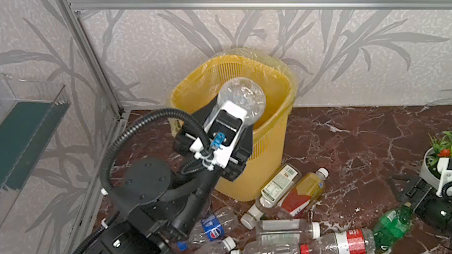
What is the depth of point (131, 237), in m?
0.451
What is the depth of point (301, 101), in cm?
125.3
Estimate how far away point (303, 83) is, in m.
1.201
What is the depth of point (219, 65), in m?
0.944
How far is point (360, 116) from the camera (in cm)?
121.9
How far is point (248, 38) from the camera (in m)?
1.075
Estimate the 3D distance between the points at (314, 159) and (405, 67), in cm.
41.4
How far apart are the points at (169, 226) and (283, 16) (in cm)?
74.5
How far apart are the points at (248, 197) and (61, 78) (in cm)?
58.8
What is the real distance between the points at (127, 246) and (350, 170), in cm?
75.0
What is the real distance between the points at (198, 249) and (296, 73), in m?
0.608
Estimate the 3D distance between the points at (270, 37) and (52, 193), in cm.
71.4
